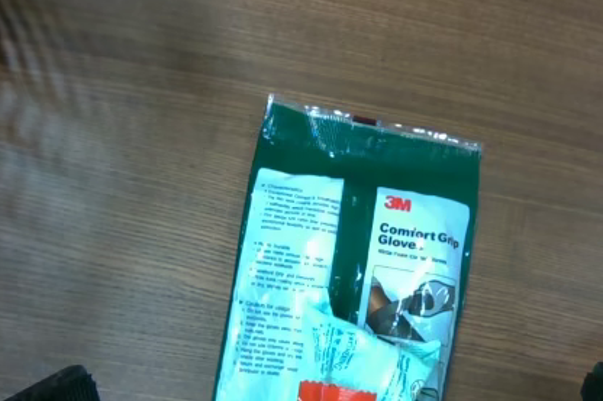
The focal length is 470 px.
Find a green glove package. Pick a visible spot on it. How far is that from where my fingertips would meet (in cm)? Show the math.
Where the fingertips would meet: pixel (340, 391), depth ~ 9.5 cm
Green glove package: pixel (357, 236), depth ~ 27.0 cm
Ahead = object depth - fingertip depth = 27.0 - 9.5 = 17.5 cm
Right of the fingertips ~ 0.8 cm
Down from the fingertips ~ -2.7 cm
Total distance = sqrt(ahead**2 + right**2 + down**2) = sqrt(17.5**2 + 0.8**2 + (-2.7)**2) = 17.7 cm
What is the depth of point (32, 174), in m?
0.26
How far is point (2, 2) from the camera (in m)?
0.28
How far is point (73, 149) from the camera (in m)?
0.27
